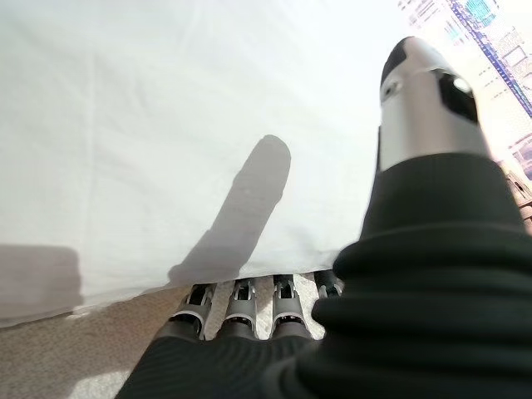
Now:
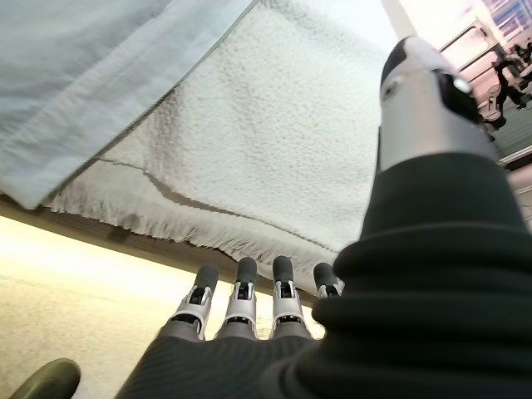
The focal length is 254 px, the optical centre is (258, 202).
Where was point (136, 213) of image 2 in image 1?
out of view
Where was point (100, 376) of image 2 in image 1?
out of view
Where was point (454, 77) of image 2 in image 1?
on the gripper
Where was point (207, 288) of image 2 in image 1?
on the gripper
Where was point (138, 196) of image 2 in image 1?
out of view
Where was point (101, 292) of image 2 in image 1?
out of view
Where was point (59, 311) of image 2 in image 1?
out of view
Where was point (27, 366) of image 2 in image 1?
out of view
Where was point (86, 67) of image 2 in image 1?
out of view
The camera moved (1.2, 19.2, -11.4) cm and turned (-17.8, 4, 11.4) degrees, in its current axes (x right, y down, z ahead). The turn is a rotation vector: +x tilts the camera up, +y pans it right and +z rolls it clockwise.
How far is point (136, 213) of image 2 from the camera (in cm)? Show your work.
Same point in image 1: out of view, so can't triangulate
Estimated depth ~ 29.0 cm
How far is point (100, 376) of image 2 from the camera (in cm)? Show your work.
Same point in image 1: out of view, so can't triangulate
Estimated depth ~ 38.3 cm
